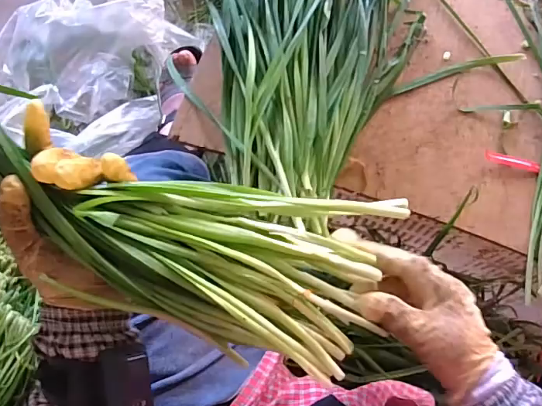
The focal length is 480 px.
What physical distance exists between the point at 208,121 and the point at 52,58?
74.5 cm

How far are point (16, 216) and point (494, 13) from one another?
60.0 cm

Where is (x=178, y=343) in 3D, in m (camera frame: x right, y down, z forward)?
(-0.082, 0.122, 0.400)

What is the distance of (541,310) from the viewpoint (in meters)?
0.71

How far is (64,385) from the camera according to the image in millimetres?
297

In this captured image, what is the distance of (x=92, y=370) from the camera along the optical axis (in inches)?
11.73

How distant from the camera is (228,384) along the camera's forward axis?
0.41 meters

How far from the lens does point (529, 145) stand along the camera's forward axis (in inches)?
19.50

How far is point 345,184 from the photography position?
1.605ft

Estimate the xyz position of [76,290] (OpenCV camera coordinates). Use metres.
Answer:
(-0.127, 0.053, 0.288)

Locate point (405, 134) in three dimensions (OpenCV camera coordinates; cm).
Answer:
(14.4, -7.8, 50.1)

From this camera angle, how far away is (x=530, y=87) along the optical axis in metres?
0.52

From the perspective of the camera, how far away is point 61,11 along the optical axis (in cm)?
89.2

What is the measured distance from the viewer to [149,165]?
0.49 metres
